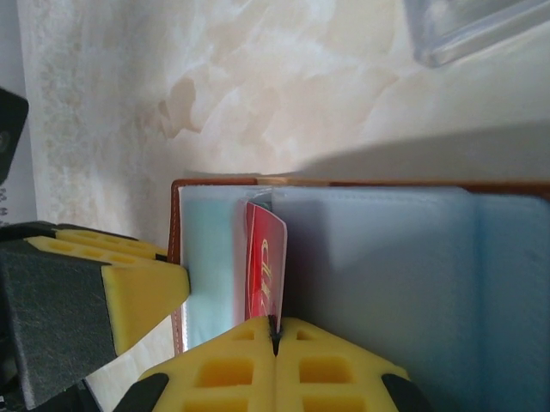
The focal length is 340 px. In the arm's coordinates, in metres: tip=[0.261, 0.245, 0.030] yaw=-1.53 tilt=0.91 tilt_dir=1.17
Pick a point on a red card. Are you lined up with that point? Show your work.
Red card: pixel (261, 257)
Going straight down, the gripper lands at: (305, 325)
Error right in the image ≈ -0.016 m
Error up in the image ≈ 0.019 m
Image right, in the arm's axes = (cos(yaw), sin(yaw)) = (cos(-1.53), sin(-1.53)) = (0.041, -0.999)
Image up, in the arm's axes = (-sin(yaw), cos(yaw)) = (0.999, 0.041)
Move = error right × image right + error up × image up = -0.016 × (0.041, -0.999) + 0.019 × (0.999, 0.041) = (0.018, 0.017) m
Target = tip + move = (0.261, 0.245) + (0.018, 0.017) = (0.279, 0.262) m
Distance to move = √(0.018² + 0.017²) = 0.025 m
Lined up (within 0.02 m)? 0.025 ≥ 0.02, so no
